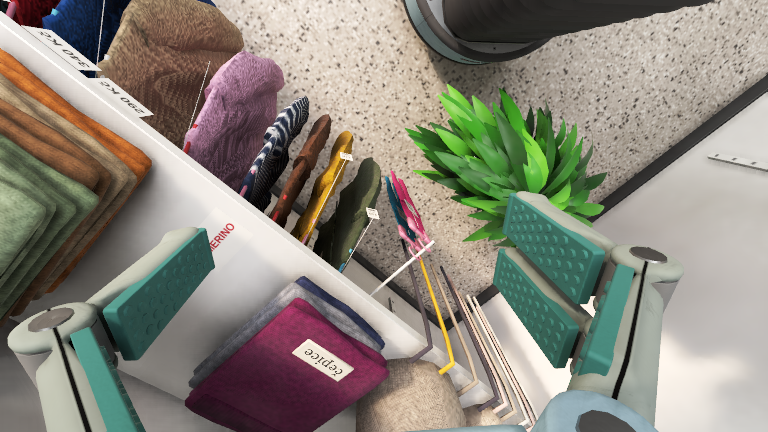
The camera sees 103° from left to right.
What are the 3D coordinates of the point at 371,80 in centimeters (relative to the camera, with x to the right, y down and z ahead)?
(-4.4, -47.9, 108.9)

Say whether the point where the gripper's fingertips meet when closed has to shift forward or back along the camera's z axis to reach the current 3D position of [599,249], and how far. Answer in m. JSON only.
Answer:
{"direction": "back", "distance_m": 0.046}

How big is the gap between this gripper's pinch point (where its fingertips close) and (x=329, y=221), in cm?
76.9

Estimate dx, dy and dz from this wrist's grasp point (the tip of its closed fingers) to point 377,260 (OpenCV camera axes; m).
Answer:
(-0.020, 0.190, 1.261)

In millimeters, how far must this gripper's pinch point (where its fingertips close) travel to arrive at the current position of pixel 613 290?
87

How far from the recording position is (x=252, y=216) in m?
0.349

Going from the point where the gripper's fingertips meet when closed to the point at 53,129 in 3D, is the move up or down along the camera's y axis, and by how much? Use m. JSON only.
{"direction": "up", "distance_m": 0.080}

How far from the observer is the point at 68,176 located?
0.237m

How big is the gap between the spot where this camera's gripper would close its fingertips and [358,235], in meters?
0.419

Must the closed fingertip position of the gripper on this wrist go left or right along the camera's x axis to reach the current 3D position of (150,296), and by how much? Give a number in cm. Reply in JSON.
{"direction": "left", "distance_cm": 5.8}

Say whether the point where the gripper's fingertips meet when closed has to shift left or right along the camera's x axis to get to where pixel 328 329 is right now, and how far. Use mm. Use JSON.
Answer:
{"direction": "left", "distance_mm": 51}

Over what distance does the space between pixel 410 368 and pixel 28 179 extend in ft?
1.433

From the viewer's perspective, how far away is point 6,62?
262 mm

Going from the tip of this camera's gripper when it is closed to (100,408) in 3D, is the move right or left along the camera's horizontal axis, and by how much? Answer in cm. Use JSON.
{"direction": "left", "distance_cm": 4.0}

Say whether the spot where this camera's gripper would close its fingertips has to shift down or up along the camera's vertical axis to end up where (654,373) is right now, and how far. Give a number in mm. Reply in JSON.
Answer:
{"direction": "down", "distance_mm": 16}

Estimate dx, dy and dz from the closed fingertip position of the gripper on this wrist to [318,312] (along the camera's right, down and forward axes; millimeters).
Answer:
(-64, 96, 215)

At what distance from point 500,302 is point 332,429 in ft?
3.557

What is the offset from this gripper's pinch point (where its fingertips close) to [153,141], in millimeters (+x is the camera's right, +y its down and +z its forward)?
(-221, -86, 179)

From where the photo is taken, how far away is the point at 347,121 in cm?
113.8

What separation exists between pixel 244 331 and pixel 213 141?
1.029 feet
